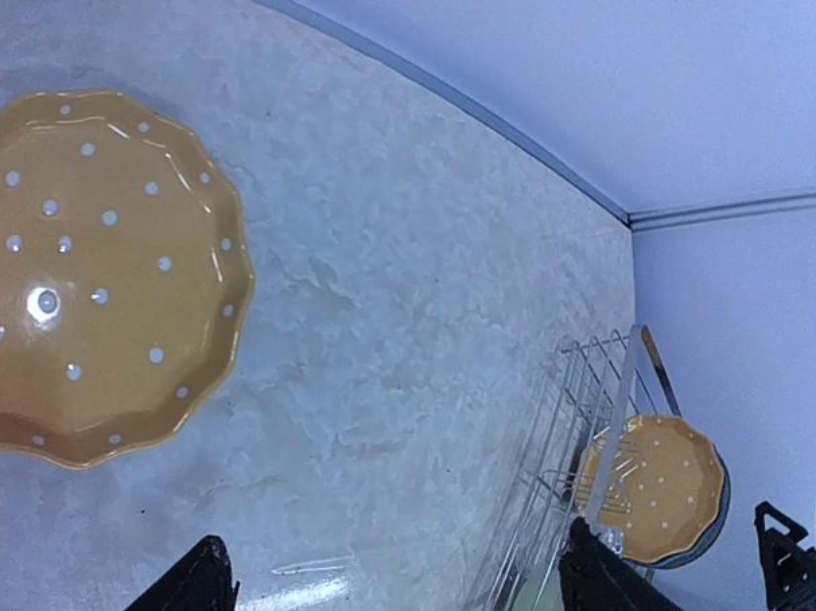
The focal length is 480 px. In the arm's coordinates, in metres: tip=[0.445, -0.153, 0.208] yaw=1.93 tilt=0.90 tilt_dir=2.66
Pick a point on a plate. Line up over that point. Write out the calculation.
Plate: at (105, 269)
Going straight down, the gripper lands at: (162, 450)
Error right in the picture ≈ -0.030 m
Error up in the picture ≈ 0.094 m
Picture right, in the arm's axes = (cos(yaw), sin(yaw)) = (cos(1.93), sin(1.93)) = (-0.352, 0.936)
Picture up, in the arm's axes = (-sin(yaw), cos(yaw)) = (-0.936, -0.352)
Move = error right * picture right + error up * picture up = -0.030 * (-0.352, 0.936) + 0.094 * (-0.936, -0.352) = (-0.077, -0.061) m
Goal = tip + move = (0.445, -0.153) + (-0.077, -0.061) = (0.368, -0.214) m
Length of the move = sqrt((-0.077)^2 + (-0.061)^2) = 0.098 m
Lined up before moving (within 0.02 m)? 0.098 >= 0.02, so no
